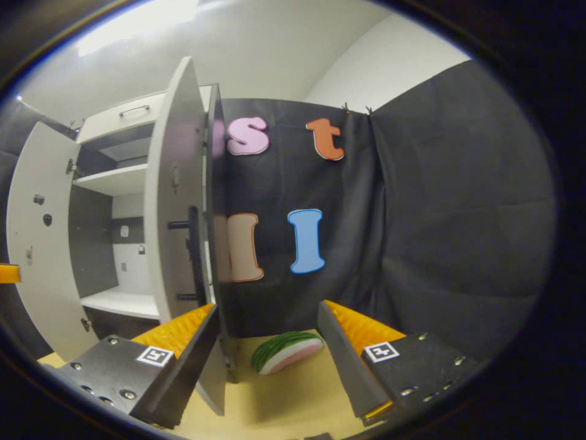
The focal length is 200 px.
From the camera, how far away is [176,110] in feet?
0.661

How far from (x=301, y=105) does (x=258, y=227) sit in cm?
79.7

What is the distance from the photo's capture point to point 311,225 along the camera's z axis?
85.4 cm

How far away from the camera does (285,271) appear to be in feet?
2.667

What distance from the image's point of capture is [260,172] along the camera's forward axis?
2.649 feet

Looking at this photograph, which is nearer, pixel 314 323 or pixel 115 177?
pixel 115 177

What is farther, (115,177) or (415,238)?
(415,238)

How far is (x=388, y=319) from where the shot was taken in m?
0.824

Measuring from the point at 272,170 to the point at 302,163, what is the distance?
0.485ft

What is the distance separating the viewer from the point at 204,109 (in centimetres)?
42.3

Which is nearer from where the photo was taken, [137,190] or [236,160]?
[137,190]

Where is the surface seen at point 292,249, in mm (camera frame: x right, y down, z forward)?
(-2, 140, 825)

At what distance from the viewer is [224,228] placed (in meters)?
0.614

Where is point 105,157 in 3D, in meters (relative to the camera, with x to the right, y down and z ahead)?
(-0.732, -0.300, 0.466)

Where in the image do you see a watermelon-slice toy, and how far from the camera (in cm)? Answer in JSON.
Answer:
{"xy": [286, 351], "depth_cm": 54.1}

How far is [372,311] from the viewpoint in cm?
91.7

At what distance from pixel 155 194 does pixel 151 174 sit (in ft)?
0.086

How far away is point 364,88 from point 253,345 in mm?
1911
